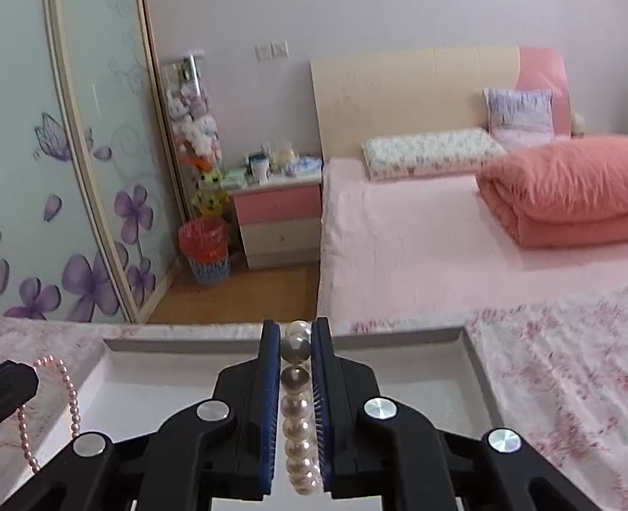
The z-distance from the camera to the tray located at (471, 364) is twenty-seven centimetres.
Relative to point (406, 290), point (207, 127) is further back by one hundred one centimetres.
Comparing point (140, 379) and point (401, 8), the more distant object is point (401, 8).
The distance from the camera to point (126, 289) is one hundred sixty-one centimetres.
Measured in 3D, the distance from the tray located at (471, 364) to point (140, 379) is twenty-eight centimetres.
